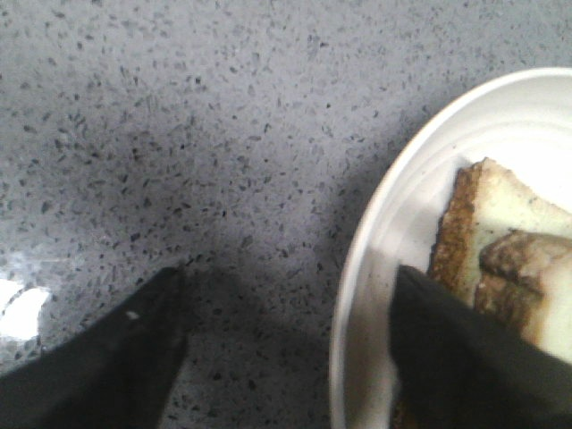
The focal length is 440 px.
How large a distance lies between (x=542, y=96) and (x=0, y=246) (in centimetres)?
17.6

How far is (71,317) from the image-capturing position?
115 mm

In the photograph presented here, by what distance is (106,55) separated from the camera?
125 millimetres

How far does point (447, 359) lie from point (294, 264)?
5.9 cm

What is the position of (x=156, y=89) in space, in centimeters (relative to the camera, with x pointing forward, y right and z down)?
(12.9, -3.8, -3.1)

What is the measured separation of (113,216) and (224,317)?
0.043 meters

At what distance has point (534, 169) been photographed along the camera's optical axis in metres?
0.172

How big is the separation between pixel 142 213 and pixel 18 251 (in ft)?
0.103

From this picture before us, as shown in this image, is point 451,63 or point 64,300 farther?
point 451,63

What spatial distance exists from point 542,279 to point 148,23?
126mm

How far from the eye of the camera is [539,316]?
10.1 centimetres

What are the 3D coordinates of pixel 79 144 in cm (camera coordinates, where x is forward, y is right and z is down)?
(12.0, -5.6, -1.4)

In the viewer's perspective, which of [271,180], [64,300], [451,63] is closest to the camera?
[64,300]

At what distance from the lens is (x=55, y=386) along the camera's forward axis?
2.58 inches

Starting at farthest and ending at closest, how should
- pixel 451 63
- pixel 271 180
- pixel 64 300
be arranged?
pixel 451 63
pixel 271 180
pixel 64 300

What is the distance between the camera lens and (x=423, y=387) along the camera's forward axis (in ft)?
0.317

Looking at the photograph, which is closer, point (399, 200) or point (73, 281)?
point (73, 281)

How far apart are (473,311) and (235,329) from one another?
0.221ft

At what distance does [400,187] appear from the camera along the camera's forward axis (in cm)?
14.1

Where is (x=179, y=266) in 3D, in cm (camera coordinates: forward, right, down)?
(12.5, -3.1, 2.1)

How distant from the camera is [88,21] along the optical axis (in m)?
0.125

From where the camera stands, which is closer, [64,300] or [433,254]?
[64,300]

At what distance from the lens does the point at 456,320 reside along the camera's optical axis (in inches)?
3.41
